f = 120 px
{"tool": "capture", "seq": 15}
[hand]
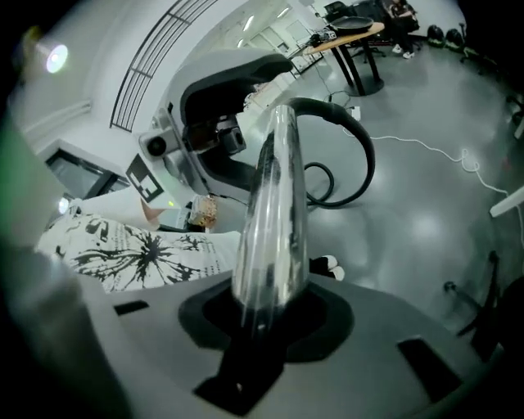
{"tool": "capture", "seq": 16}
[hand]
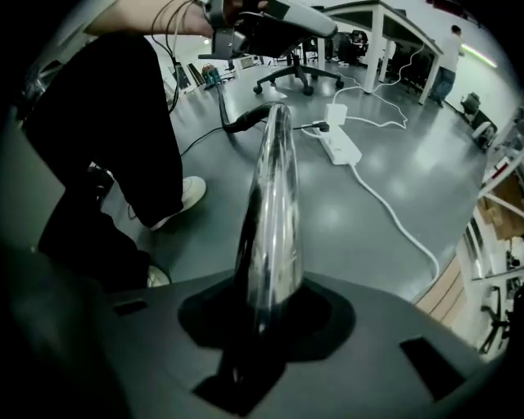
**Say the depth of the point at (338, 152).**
312 mm

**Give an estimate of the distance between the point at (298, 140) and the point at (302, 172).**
160 mm

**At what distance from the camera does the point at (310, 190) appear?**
314 mm

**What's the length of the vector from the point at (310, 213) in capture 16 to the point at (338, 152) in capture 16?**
203 mm

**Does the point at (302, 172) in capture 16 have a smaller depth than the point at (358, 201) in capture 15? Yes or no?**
Yes

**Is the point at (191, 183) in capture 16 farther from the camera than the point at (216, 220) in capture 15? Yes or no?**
No

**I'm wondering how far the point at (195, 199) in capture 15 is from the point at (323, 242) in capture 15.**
2754 mm

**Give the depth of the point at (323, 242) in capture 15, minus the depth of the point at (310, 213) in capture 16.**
685 mm

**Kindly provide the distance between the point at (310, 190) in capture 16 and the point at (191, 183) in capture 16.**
389 mm

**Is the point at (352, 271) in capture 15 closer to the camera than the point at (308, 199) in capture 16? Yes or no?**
No

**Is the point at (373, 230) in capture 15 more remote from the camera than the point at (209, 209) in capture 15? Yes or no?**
No

